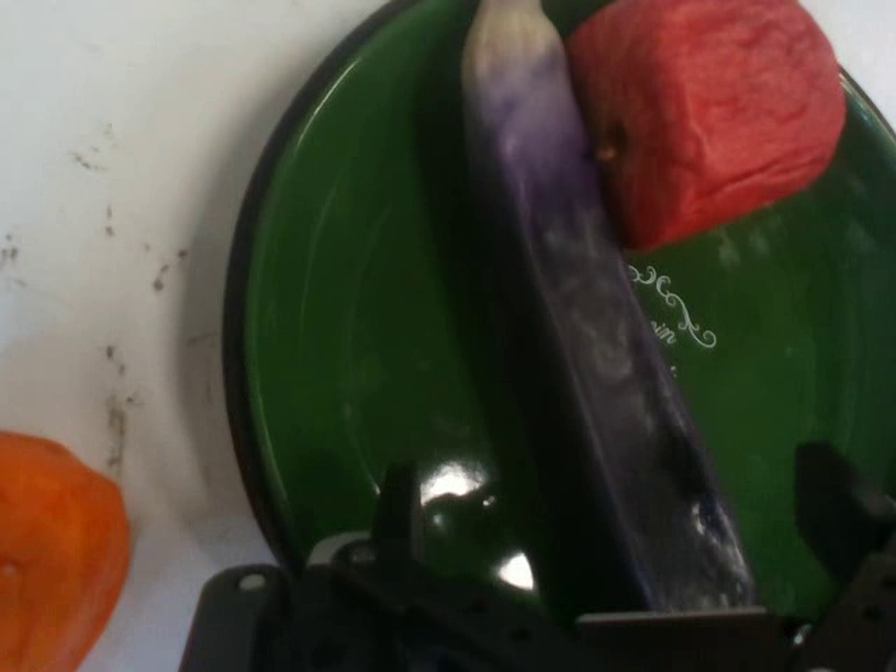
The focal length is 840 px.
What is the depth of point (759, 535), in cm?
26.3
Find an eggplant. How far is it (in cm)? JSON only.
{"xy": [602, 352], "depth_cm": 21.7}
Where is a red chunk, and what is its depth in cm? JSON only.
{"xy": [707, 114], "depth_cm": 20.8}
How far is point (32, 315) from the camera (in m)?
0.21
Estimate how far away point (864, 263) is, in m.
0.28
